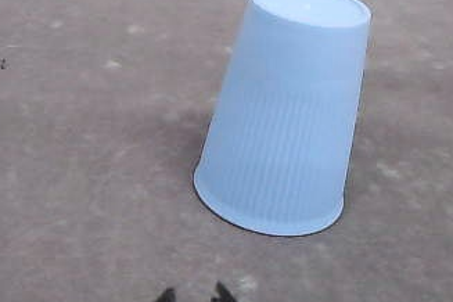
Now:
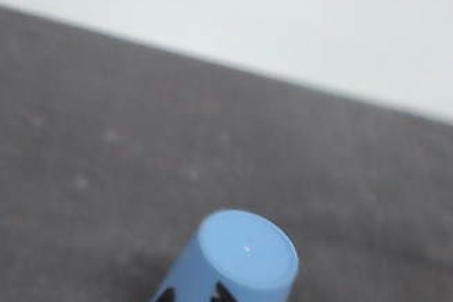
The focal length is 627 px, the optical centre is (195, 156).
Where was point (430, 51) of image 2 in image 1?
out of view
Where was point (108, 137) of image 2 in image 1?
[133, 30]
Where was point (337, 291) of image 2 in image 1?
[412, 124]
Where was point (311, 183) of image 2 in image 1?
hidden
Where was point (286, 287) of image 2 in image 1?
[364, 28]
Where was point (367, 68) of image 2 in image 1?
out of view
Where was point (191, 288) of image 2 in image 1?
[256, 57]
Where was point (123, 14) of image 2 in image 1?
out of view
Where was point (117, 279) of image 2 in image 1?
[169, 131]
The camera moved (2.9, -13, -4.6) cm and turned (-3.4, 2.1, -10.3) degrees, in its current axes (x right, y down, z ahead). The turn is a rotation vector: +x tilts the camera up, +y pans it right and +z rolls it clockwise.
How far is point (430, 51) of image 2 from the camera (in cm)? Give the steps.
In image 1: out of view, so can't triangulate
Depth ≈ 74.8 cm
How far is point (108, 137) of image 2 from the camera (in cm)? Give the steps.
In image 1: (133, 30)
Lens distortion: small
Corrected for the turn = (133, 30) rotated by (3.4, -2.1, 10.3) degrees = (136, -21)
Parallax in y = -21 - 137 = -158 px
Pixels from centre = -21 - 156 = -177 px
Depth = (focal length * move down - pixels from centre * move ahead) / parallax = (627 * (-13) - (-177) * (-4.6)) / (-158) = (-8151 - 814.2) / (-158) = -8965.2 / (-158) = 56.7 cm
